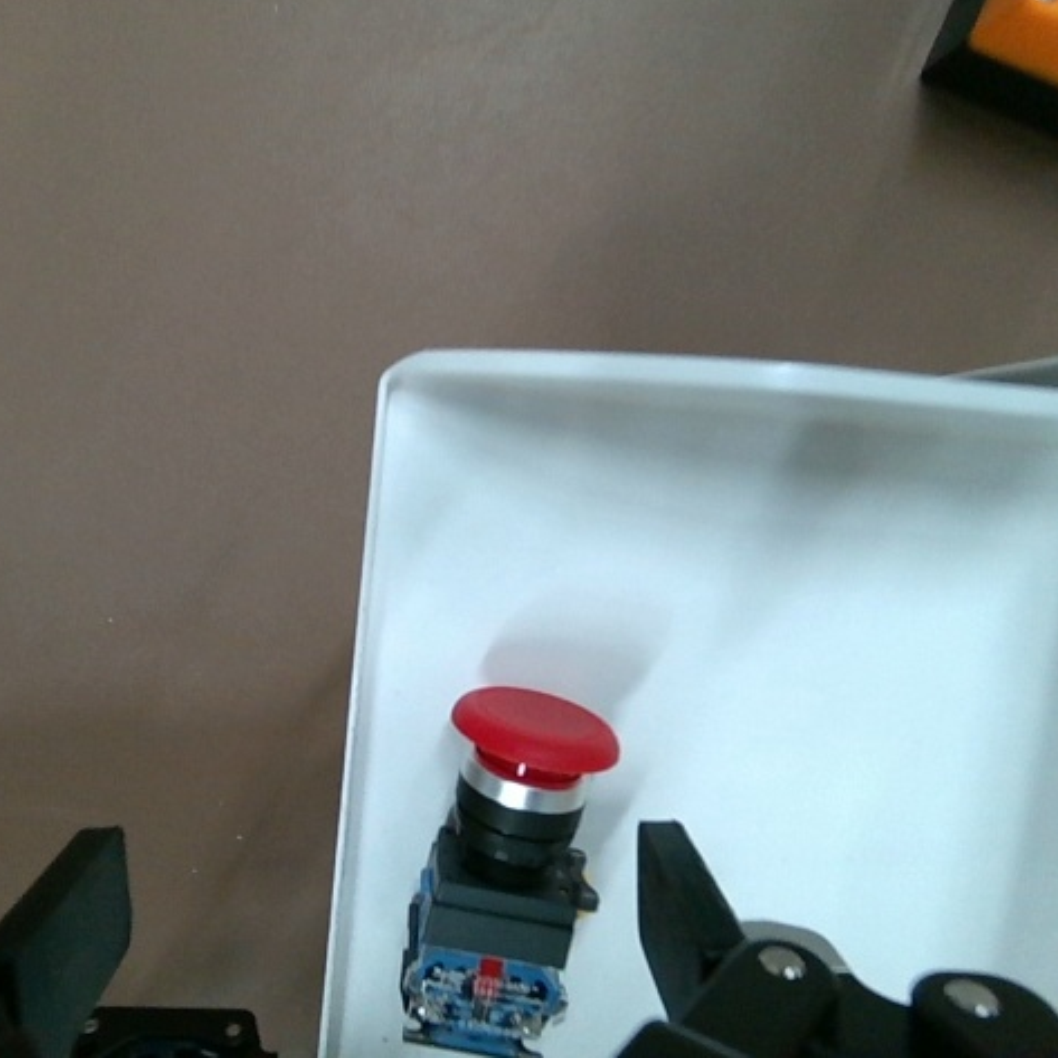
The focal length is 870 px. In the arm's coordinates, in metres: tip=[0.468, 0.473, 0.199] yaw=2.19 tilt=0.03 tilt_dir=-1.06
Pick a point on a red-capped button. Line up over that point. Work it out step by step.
Red-capped button: at (535, 739)
Spot straight below the gripper: (401, 735)
Offset right in the image ≈ 0.032 m
Offset up in the image ≈ 0.008 m
Image right, in the arm's axes = (cos(yaw), sin(yaw)) = (cos(2.19), sin(2.19)) = (-0.580, 0.814)
Image up, in the arm's axes = (-sin(yaw), cos(yaw)) = (-0.814, -0.580)
Move = offset right × image right + offset up × image up = 0.032 × (-0.580, 0.814) + 0.008 × (-0.814, -0.580) = (-0.025, 0.021) m
Target = tip + move = (0.468, 0.473) + (-0.025, 0.021) = (0.443, 0.494) m
Length of the move = √((-0.025)² + 0.021²) = 0.033 m
Already lined up (within 0.02 m)? 0.033 ≥ 0.02, so no
